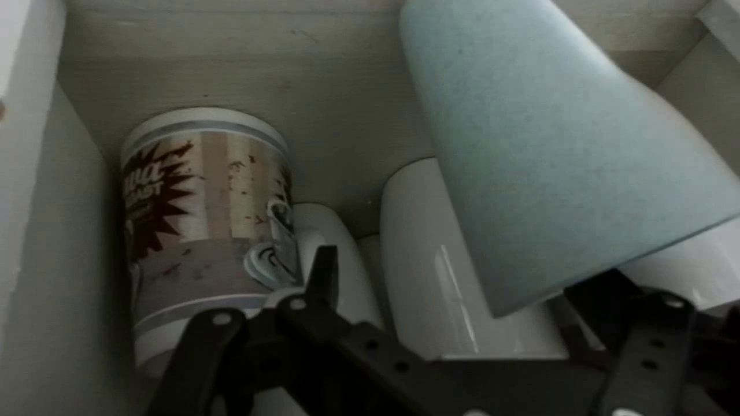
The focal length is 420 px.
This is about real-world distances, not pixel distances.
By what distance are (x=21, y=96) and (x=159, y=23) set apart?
7.0cm

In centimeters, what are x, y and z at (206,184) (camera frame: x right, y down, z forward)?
(-7.7, -1.2, 19.6)

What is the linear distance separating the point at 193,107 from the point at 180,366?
156 millimetres

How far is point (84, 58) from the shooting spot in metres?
0.178

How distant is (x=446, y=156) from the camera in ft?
0.494

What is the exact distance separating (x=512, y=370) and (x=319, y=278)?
0.062 metres

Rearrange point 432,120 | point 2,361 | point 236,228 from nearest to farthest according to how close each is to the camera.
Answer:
point 2,361 < point 432,120 < point 236,228

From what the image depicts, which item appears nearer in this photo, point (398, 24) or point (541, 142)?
point (541, 142)

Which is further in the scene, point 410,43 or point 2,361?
point 410,43

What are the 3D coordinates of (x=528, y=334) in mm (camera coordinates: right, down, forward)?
(81, 65, 222)

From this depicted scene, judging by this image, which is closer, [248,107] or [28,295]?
[28,295]

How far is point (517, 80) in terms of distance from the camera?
0.441ft

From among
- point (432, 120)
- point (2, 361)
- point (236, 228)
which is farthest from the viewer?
point (236, 228)

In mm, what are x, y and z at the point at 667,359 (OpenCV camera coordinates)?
(59, 30, 86)

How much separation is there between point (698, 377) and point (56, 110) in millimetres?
247

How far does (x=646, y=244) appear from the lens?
10.0 centimetres

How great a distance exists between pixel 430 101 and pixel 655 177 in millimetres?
82

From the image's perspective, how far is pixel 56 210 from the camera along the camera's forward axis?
0.550 ft

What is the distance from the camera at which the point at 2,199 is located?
10.5cm

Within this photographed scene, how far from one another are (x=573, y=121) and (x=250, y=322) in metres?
0.106

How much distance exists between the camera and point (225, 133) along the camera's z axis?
211mm

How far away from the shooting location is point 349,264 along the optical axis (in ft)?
0.904

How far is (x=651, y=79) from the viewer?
0.283m
